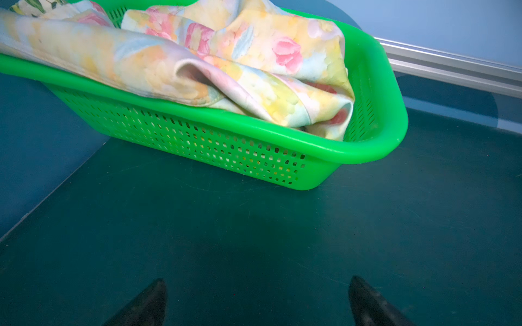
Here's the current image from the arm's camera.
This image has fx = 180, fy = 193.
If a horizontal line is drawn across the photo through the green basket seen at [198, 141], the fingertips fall below it.
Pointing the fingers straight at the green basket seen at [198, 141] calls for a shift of 2.3 in left and 1.2 in up.
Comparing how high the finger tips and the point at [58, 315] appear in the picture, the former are higher.
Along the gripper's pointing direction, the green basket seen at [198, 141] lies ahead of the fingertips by 4.1 in.
